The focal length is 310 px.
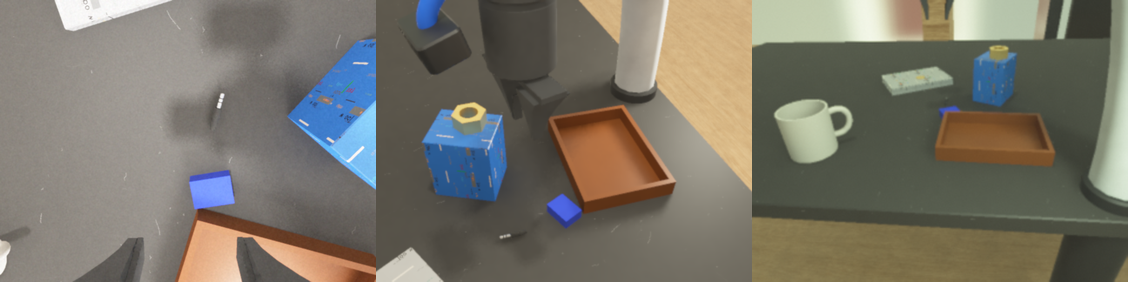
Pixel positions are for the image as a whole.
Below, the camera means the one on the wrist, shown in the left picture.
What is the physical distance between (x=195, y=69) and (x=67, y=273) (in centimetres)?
26.0

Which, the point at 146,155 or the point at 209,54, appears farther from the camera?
the point at 146,155

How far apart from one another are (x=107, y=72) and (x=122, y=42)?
0.031 m

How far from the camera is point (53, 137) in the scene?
300 mm

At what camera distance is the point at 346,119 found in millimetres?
194

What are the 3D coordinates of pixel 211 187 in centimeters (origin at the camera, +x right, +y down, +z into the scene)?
(2.2, 4.3, 29.0)

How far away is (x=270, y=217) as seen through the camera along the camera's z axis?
31.2cm

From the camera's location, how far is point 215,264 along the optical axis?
1.069 feet

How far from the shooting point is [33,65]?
0.283 metres

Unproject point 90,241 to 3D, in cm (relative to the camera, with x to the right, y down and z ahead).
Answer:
(-10.3, 10.7, 32.9)

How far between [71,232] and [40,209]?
0.131ft

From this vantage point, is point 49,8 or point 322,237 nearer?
point 49,8

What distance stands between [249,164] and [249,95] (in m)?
0.066

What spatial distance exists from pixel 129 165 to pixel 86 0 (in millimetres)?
150

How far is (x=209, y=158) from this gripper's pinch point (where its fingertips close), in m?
0.190

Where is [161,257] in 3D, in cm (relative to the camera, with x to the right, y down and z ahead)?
(-2.9, 12.5, 33.0)

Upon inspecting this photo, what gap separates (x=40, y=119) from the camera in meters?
0.296

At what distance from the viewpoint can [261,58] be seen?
0.893ft

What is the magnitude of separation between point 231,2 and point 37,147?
226mm

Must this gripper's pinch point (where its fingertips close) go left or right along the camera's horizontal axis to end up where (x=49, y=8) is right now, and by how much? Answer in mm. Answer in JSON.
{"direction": "left", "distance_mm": 121}

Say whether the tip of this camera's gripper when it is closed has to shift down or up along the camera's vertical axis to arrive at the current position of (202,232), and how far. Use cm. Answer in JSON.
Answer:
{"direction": "down", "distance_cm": 5.5}

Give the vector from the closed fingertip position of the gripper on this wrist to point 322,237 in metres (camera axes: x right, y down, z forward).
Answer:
(0.137, 0.060, 0.204)

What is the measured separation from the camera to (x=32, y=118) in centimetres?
29.6

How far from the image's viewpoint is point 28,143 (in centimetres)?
30.3
